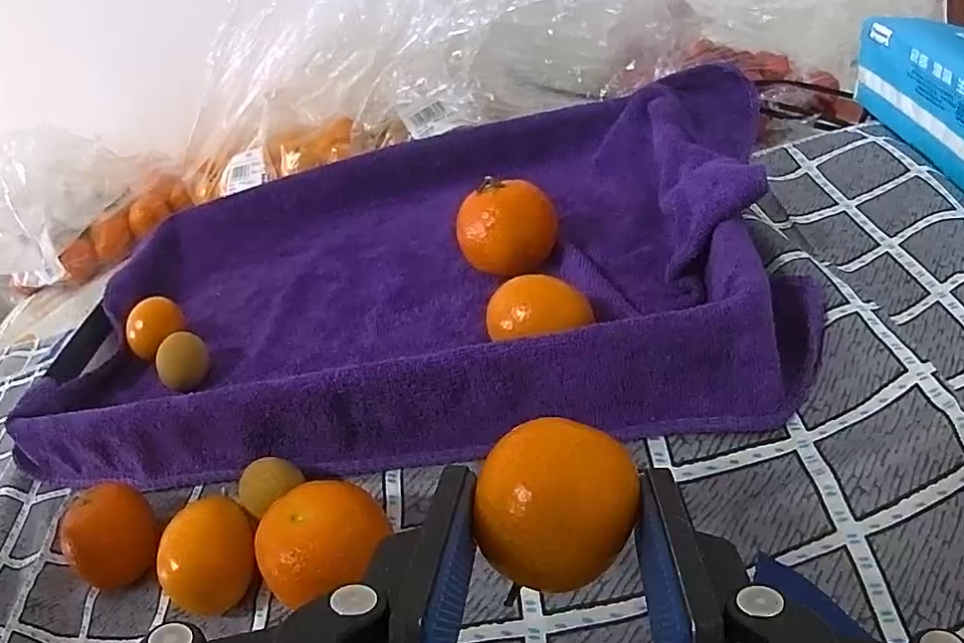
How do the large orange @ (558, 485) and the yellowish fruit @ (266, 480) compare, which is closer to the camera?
the large orange
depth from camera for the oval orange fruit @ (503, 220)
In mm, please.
246mm
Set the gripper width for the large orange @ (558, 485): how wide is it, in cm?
2.9cm
